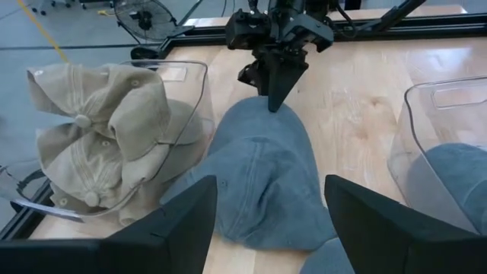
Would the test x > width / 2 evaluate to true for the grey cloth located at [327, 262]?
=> yes
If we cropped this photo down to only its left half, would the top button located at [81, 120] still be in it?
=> yes
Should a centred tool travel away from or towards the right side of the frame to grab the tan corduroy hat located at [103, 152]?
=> away from
